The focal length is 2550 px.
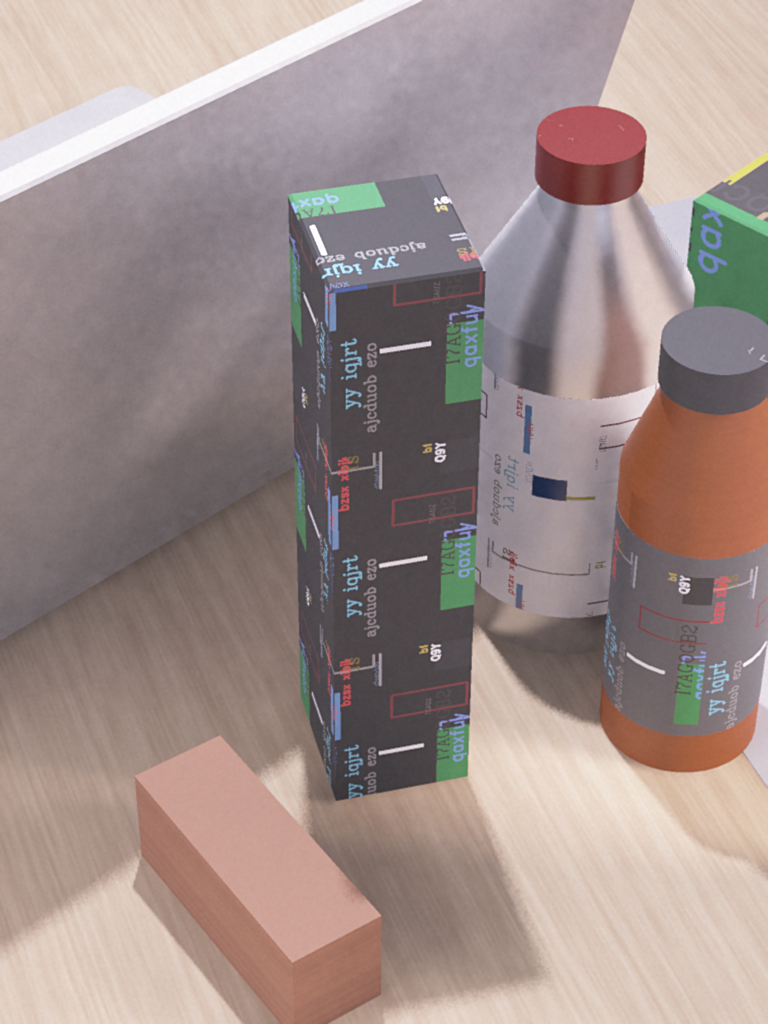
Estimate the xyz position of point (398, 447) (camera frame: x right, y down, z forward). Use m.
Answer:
(0.004, -0.016, 0.649)

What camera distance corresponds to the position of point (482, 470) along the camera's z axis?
0.747 m

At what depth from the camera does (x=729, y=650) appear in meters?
0.707

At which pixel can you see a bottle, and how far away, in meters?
(692,551), 0.682 meters

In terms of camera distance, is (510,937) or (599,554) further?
(599,554)

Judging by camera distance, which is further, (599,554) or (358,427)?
(599,554)

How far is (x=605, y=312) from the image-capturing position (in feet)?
2.292

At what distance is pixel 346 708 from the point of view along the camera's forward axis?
0.704m

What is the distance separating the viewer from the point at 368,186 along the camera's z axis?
647 mm

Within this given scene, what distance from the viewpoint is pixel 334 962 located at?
25.73 inches

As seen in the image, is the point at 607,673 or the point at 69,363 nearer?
the point at 69,363

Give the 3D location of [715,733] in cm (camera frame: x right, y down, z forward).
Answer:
(9.4, 6.3, 72.8)

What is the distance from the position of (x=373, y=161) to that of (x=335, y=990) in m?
0.235

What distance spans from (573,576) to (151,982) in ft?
0.575

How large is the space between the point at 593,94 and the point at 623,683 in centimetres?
19.6

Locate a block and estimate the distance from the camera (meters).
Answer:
(259, 886), 0.662 meters

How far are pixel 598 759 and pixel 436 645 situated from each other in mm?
74

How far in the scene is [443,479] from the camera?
25.97 inches

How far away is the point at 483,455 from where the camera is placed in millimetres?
743
